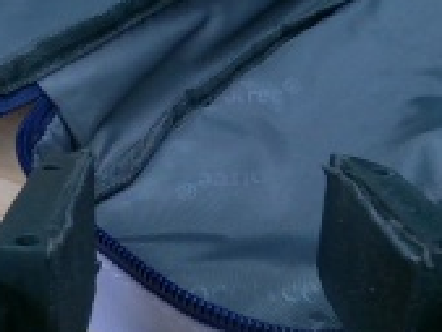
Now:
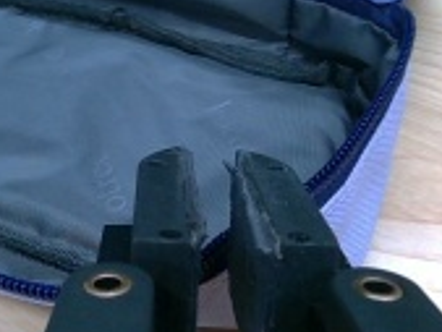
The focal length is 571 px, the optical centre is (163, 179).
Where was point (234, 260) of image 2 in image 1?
on the gripper
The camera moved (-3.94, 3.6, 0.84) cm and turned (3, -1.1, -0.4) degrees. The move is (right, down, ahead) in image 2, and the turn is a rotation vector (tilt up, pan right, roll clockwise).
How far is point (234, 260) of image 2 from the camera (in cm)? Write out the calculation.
In image 1: it moves with the camera, so can't triangulate
Estimated depth ≈ 9.1 cm
